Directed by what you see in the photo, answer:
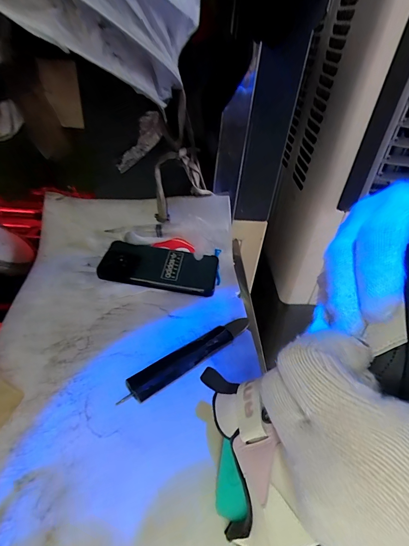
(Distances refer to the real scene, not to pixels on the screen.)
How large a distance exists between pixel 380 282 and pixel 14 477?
0.307 m

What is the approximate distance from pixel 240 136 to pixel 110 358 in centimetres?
33.7

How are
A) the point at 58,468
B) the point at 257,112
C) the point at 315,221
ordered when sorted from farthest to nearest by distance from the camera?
the point at 315,221 > the point at 257,112 > the point at 58,468

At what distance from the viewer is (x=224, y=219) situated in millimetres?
497

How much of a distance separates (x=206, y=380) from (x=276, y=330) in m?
0.617

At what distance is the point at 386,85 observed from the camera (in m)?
0.512

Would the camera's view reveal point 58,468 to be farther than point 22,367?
No

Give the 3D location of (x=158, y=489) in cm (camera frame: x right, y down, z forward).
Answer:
(-3.7, 17.6, 25.9)

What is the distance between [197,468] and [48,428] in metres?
0.139

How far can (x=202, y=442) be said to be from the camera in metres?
0.293

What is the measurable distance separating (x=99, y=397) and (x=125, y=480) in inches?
3.25

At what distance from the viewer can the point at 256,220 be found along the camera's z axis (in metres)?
0.569

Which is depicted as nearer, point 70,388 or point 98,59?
point 98,59

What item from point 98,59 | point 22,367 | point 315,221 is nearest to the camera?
point 98,59

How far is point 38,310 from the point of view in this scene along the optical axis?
0.392 m

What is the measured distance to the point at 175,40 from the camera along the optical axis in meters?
0.279

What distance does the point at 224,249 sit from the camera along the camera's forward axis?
511 millimetres

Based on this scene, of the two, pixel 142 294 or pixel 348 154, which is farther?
pixel 348 154

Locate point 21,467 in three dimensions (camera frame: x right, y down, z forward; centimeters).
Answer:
(-15.1, 16.0, 26.3)

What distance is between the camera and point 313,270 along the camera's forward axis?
0.737 metres

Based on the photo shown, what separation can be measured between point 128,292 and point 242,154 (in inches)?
10.06

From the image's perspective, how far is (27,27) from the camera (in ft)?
0.684

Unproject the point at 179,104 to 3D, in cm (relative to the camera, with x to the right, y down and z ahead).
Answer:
(-2.9, -19.2, 36.4)
